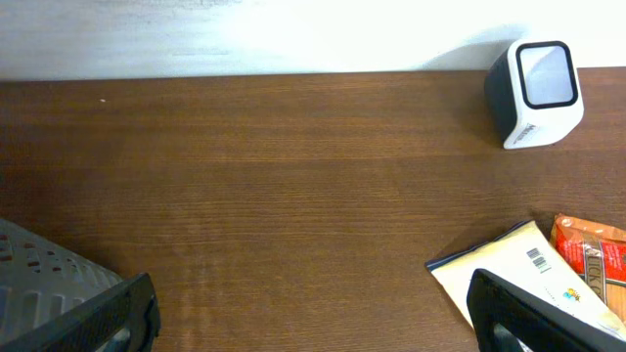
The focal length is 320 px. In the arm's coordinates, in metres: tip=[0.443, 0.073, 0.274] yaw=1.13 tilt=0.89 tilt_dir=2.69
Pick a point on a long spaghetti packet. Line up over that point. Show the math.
Long spaghetti packet: at (588, 241)
Where the gripper would land: (309, 315)
Error right in the image ≈ 0.319 m
Error up in the image ≈ 0.078 m
Image right, in the arm's axes = (cos(yaw), sin(yaw)) = (cos(1.13), sin(1.13)) = (0.427, 0.904)
Image up, in the arm's axes = (-sin(yaw), cos(yaw)) = (-0.904, 0.427)
Move = error right · image right + error up · image up = 0.319 · (0.427, 0.904) + 0.078 · (-0.904, 0.427) = (0.066, 0.322) m
Target = tip + move = (0.443, 0.073) + (0.066, 0.322) = (0.509, 0.395) m
Length of the move = √(0.066² + 0.322²) = 0.329 m
Lined up already (within 0.02 m)? 0.329 ≥ 0.02, so no
